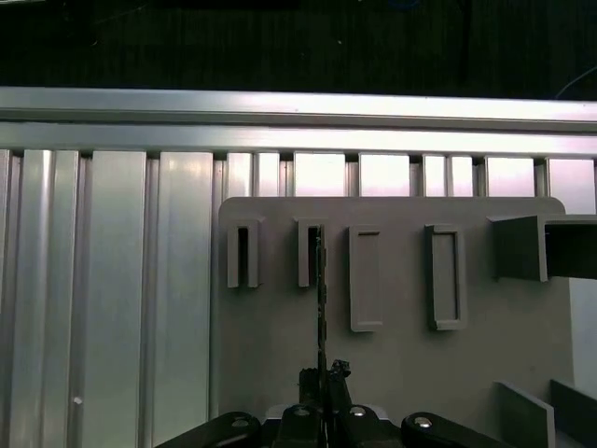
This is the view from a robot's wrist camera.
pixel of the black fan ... not in the image
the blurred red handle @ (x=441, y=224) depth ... not in the image
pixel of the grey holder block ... (x=392, y=365)
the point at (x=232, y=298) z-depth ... 21 centimeters
